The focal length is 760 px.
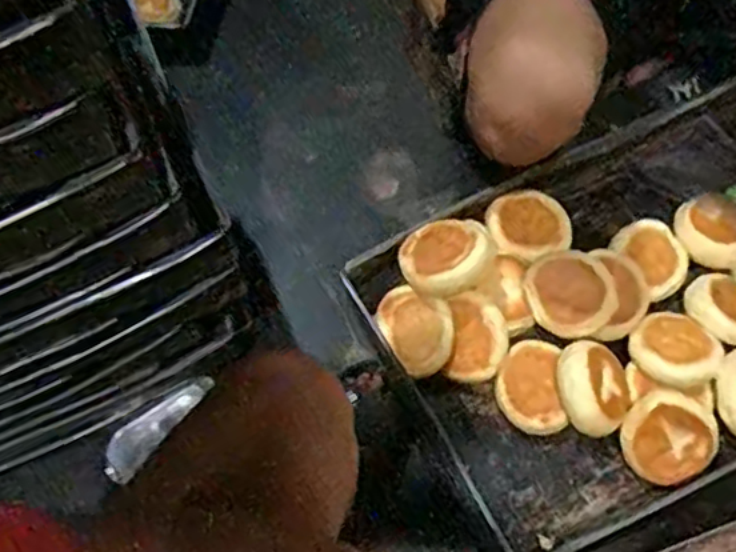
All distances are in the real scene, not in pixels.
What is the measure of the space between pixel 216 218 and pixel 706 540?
0.482 meters

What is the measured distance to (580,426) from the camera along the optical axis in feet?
2.562

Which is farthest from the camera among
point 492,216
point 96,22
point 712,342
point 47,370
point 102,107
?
point 492,216

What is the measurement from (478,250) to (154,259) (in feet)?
1.074

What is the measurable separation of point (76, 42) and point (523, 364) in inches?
22.09

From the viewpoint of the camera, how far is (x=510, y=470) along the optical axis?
31.26 inches

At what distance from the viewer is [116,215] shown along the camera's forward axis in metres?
0.587

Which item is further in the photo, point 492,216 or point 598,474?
point 492,216

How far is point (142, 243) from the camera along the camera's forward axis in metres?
0.628

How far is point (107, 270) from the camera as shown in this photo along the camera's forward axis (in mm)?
632

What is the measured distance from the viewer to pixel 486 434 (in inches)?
31.79

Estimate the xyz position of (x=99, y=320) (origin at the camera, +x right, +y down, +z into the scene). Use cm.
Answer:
(-24.6, 4.1, 69.8)

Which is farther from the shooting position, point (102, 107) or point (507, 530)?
point (507, 530)

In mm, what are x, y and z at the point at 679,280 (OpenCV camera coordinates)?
(362, 5, 885)

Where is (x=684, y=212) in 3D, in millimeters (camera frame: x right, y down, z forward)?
(372, -74, 895)

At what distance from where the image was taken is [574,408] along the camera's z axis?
77.9 cm

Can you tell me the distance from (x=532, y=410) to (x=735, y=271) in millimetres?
302

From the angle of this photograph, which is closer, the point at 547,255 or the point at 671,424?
the point at 671,424

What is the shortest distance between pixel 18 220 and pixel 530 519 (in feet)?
1.808

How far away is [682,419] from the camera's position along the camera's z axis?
2.482ft

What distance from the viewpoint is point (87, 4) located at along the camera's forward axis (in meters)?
0.410

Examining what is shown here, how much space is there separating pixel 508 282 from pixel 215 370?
1.125 feet

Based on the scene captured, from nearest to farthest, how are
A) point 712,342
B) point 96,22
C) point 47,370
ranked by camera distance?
point 96,22
point 47,370
point 712,342
